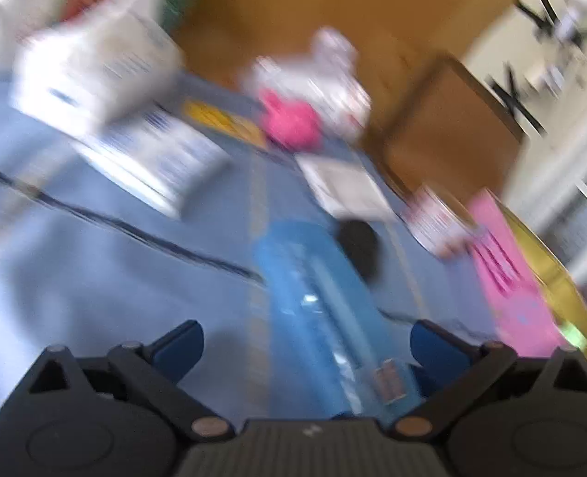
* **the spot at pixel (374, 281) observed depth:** 27 centimeters.
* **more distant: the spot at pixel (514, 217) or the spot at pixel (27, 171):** The spot at pixel (514, 217).
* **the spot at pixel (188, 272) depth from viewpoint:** 18 centimeters.
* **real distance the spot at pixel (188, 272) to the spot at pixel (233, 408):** 8 centimeters.
